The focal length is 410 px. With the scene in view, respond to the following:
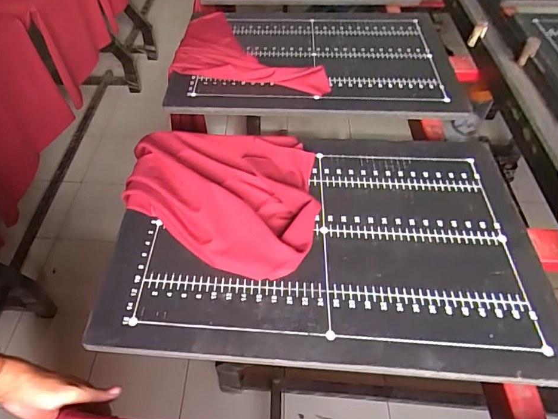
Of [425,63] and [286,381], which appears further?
[286,381]

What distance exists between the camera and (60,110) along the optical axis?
1.220 m

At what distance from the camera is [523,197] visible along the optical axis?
1.990 meters

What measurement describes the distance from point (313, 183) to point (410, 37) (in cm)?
55.6

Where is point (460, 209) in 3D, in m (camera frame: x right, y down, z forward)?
(0.275, -0.001, 0.667)

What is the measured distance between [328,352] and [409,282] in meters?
0.151

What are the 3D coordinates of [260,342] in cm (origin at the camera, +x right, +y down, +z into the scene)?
(-2.5, 16.3, 51.8)

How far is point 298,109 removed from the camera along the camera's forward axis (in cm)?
85.1

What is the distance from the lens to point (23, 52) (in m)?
1.123

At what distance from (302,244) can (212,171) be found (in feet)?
0.663

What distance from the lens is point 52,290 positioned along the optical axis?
1529mm

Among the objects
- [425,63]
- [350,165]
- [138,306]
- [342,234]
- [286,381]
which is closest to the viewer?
[138,306]

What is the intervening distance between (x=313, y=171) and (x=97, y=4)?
5.093 feet

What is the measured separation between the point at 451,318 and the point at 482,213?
194 millimetres

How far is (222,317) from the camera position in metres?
0.538

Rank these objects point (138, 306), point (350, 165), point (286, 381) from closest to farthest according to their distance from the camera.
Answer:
point (138, 306) < point (350, 165) < point (286, 381)

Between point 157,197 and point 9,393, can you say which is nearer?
point 9,393

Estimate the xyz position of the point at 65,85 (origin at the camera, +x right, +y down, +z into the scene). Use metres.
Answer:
(-0.743, -0.430, 1.352)

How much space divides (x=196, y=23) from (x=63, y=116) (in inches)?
20.83

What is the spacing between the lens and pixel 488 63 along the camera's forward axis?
1041 millimetres

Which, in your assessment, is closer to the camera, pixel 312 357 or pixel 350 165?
pixel 312 357

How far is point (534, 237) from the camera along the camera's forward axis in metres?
0.652

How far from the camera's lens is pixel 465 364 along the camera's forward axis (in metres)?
0.517
